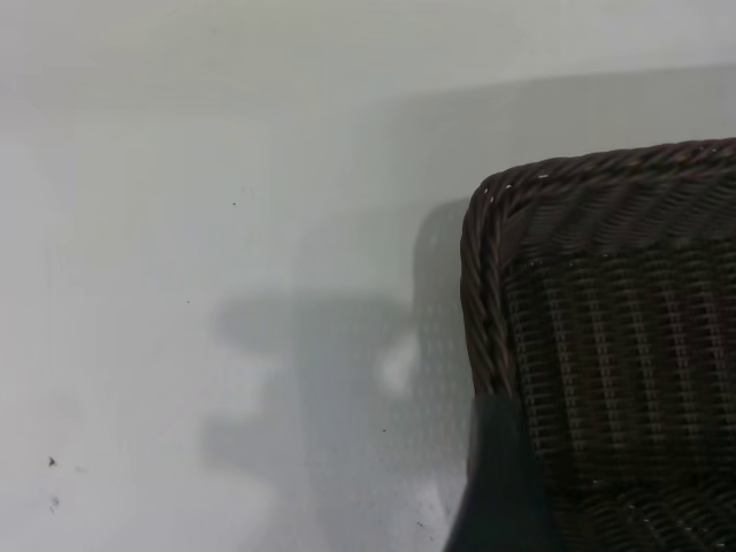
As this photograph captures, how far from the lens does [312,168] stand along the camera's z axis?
15.55 inches

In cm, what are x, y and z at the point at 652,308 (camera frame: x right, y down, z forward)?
(15.0, 1.3, 38.5)

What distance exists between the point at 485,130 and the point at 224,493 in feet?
0.805

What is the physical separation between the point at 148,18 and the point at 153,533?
0.280 meters

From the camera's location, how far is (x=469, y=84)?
1.333 ft

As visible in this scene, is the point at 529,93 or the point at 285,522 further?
the point at 529,93

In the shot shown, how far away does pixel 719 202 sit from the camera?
0.344m

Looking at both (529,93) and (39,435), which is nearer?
(39,435)

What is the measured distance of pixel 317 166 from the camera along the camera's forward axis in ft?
1.297

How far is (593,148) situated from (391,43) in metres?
0.131

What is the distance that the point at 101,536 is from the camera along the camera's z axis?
363 mm

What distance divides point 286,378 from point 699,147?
22.8 centimetres

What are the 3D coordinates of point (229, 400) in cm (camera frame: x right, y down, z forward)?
(-7.8, 6.2, 37.6)

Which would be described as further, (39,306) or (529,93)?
(529,93)

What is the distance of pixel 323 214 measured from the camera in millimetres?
392

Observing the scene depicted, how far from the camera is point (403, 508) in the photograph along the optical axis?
373 mm

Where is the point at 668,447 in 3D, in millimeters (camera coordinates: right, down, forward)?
(44, 25, 107)

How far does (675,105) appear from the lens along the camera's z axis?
0.411m

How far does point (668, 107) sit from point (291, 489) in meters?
0.302

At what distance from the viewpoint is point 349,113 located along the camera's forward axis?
0.400m

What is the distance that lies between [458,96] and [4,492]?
32.3 centimetres
